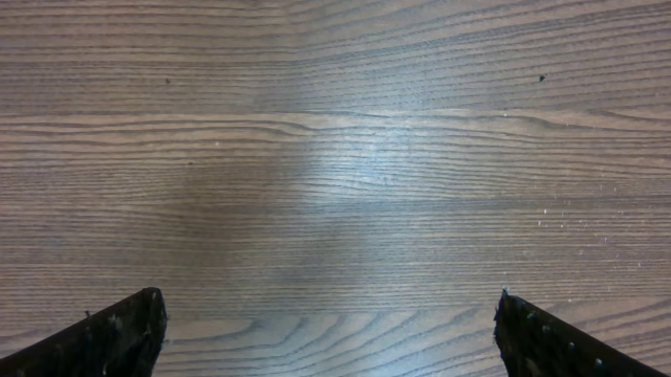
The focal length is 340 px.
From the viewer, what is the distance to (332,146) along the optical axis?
270 millimetres

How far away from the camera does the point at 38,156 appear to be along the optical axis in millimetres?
255

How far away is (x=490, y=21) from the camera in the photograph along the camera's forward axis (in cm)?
27.6

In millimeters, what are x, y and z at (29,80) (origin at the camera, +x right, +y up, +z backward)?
(-230, 82, -253)

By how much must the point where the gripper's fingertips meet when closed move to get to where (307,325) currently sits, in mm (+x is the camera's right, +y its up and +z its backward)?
(-22, -76, -179)

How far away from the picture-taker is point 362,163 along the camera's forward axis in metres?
0.27

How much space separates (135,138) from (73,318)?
14.8 centimetres

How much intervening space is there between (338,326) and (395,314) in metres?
0.05

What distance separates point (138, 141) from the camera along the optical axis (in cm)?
26.0

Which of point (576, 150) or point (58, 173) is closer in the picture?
point (58, 173)

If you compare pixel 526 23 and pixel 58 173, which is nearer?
pixel 58 173

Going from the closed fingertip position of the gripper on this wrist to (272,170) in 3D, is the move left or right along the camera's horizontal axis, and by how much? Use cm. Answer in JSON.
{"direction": "left", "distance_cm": 5.0}

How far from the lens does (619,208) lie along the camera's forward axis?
0.29 m

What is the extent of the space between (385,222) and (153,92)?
0.678 ft

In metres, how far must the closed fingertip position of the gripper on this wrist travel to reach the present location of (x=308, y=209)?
0.18

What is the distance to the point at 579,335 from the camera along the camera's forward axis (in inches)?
2.75

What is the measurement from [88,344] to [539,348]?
0.10 m

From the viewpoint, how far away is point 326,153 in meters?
0.27

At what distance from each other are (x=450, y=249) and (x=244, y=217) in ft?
0.55

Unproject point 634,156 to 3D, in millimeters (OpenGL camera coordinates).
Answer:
(255, 28, -288)

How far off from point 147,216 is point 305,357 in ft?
0.55

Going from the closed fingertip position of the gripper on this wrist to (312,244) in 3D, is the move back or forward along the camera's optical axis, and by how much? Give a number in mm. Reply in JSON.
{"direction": "forward", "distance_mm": 176}

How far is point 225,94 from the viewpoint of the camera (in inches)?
10.36

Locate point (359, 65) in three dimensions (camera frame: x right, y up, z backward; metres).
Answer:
(0.018, 0.098, -0.269)
